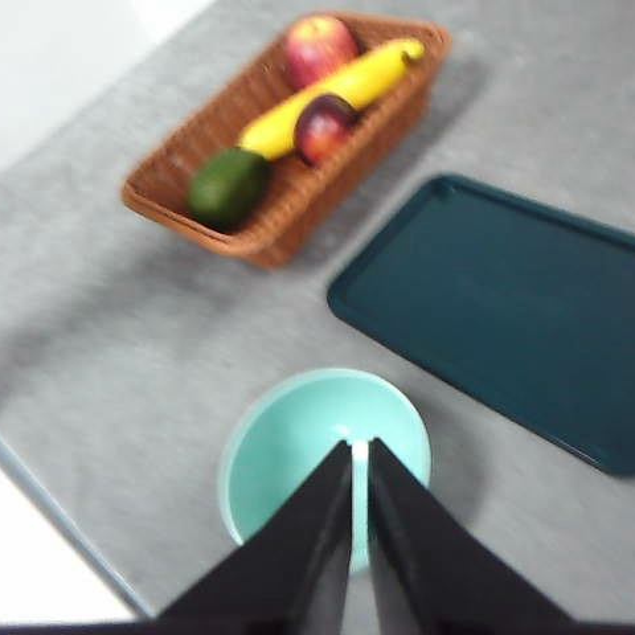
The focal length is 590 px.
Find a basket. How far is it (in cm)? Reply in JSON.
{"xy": [303, 192], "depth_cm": 46.1}
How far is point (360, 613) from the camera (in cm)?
33.5
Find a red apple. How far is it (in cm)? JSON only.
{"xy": [322, 45], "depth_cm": 55.7}
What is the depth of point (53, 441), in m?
0.469
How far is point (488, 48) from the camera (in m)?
0.609
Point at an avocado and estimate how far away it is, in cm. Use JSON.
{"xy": [228, 185], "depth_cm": 51.1}
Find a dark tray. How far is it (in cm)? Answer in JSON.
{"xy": [592, 331], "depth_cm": 39.1}
